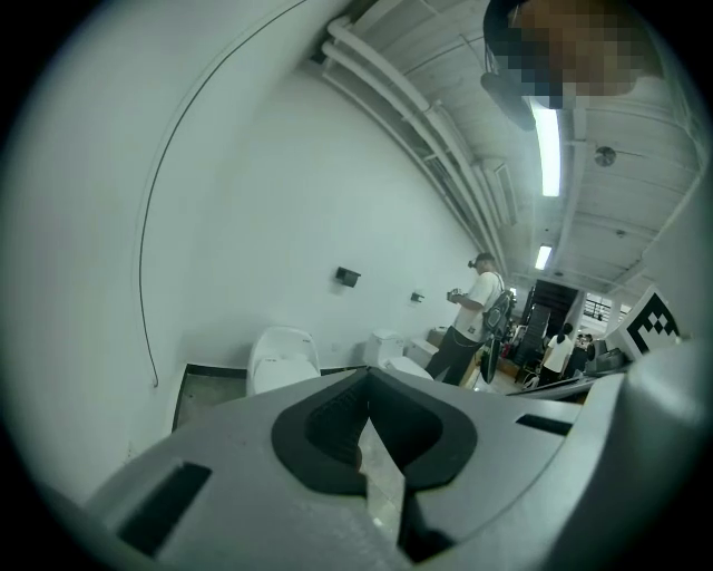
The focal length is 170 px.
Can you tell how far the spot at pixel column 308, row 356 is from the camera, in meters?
about 1.034 m
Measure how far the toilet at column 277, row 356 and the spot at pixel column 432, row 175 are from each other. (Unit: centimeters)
about 234.6 cm
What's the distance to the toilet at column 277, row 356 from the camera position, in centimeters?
about 93.3 cm
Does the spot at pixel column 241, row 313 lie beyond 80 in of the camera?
no
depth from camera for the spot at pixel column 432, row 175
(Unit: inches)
about 67.5 in
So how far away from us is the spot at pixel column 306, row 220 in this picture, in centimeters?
about 116.0 cm
